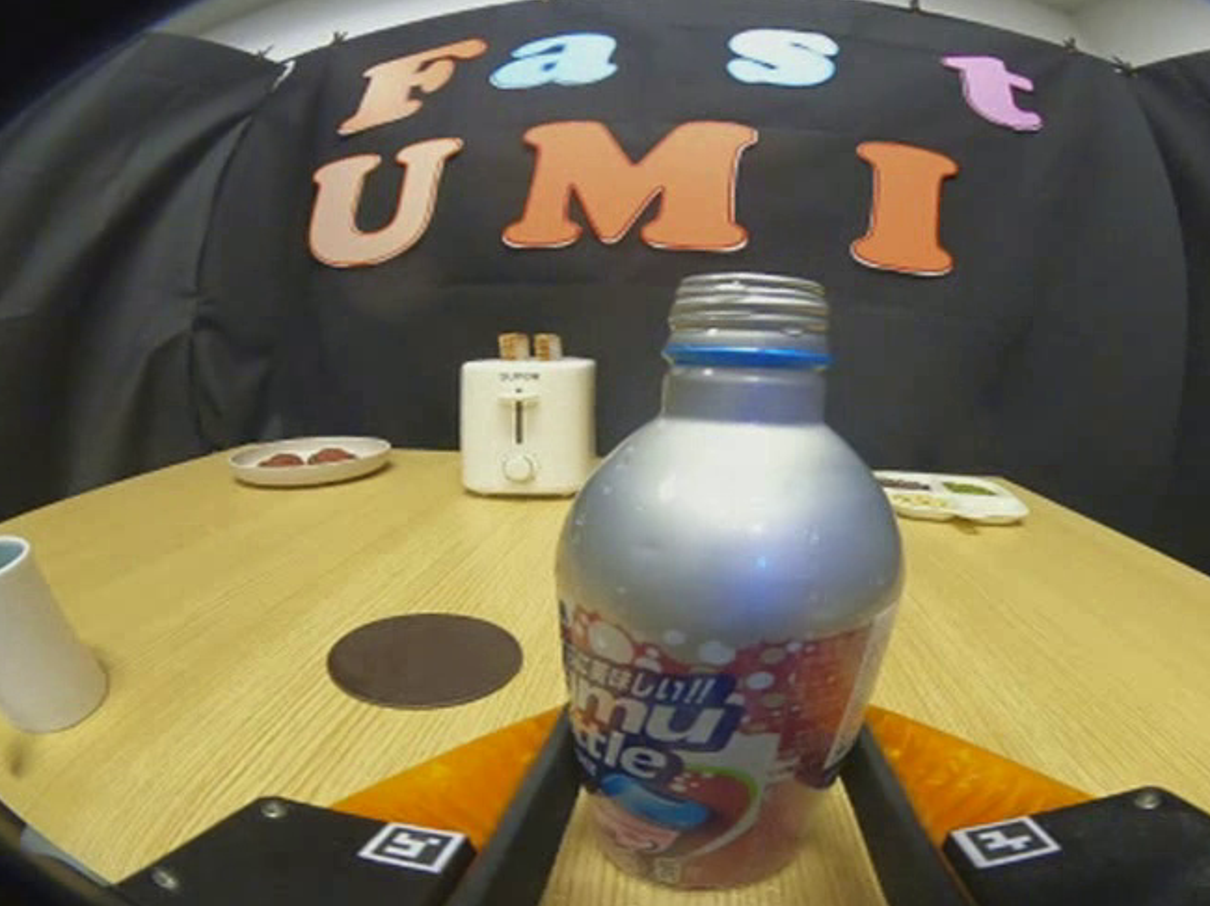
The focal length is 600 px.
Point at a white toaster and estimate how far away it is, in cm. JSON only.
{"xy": [527, 423], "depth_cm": 61.9}
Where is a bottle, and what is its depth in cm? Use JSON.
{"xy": [728, 592], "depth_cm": 9.3}
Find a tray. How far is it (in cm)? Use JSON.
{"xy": [955, 499], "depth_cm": 64.6}
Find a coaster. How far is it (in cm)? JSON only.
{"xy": [425, 661], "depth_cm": 26.7}
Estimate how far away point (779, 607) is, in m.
0.093
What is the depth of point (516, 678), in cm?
26.3
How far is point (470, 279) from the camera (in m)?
0.871
